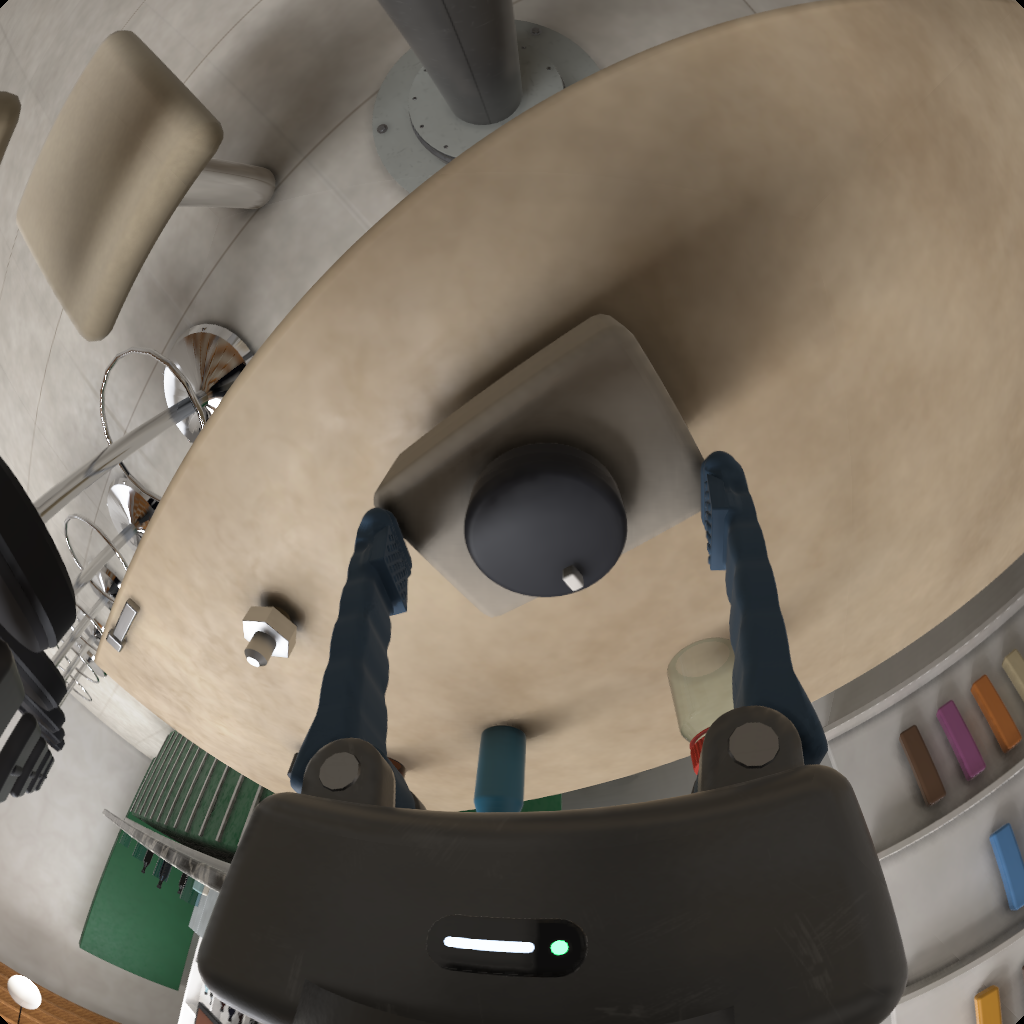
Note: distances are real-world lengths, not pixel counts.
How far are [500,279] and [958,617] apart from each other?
1.907 meters

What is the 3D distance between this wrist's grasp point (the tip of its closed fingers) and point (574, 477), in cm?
3.9

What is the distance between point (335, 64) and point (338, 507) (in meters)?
1.189

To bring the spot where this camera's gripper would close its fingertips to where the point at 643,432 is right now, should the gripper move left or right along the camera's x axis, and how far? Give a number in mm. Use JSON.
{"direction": "right", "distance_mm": 34}

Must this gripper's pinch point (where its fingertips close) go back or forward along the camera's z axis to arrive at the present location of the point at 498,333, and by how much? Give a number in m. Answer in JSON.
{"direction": "forward", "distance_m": 0.033}

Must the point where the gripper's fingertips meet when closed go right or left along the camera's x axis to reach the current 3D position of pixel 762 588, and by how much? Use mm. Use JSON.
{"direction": "right", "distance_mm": 47}

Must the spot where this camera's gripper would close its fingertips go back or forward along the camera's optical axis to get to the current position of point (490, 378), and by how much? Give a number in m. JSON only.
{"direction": "forward", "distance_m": 0.046}

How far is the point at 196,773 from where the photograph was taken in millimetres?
1622

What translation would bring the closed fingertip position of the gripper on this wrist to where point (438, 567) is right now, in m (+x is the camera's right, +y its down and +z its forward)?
(-0.049, 0.025, 0.021)

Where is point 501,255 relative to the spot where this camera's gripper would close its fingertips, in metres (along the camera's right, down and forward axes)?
(-0.020, -0.126, 0.011)

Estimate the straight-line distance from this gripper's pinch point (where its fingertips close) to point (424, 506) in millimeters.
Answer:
52

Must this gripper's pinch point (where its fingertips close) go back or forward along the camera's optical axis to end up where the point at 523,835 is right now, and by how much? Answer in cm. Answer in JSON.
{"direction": "back", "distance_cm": 13.0}

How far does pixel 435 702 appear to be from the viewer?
1.281 feet

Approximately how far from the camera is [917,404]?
0.201 m

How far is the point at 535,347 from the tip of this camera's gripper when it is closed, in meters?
0.092

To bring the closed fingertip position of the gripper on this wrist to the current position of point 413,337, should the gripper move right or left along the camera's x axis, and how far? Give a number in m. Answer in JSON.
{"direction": "left", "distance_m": 0.067}

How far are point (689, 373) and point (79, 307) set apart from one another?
34.81 inches

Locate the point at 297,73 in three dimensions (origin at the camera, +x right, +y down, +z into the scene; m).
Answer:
(-0.544, -1.113, 0.589)

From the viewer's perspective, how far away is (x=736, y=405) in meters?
0.220

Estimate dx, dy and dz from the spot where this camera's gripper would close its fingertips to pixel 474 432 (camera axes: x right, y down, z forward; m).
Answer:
(-0.029, -0.030, -0.015)
